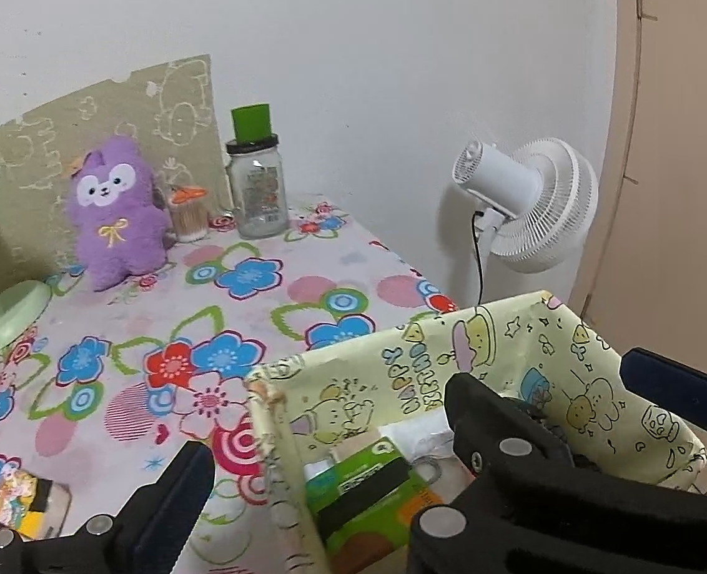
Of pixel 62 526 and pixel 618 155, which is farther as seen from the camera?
pixel 618 155

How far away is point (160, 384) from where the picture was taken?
0.305m

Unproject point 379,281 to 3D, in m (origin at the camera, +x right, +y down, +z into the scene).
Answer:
(0.029, -0.006, 0.430)

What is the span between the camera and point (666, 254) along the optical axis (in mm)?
808

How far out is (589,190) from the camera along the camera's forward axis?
22.98 inches

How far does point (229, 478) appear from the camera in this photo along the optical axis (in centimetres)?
23.1

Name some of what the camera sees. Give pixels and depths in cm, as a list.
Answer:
- green pack [366, 492]: 15.4 cm

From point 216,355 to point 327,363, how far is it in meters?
0.187

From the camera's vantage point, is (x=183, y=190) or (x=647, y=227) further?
(x=647, y=227)

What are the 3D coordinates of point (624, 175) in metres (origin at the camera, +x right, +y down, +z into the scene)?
(0.783, -0.359, 0.891)

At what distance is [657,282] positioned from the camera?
2.815 feet

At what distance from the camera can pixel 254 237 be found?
0.536 metres

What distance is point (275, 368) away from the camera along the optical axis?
0.180m

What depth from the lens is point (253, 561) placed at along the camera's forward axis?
18.0cm

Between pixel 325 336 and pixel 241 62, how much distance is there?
1.547 ft

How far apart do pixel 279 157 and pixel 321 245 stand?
13.7 cm

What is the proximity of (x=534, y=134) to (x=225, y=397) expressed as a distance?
930 mm

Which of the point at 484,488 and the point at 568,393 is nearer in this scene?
the point at 484,488
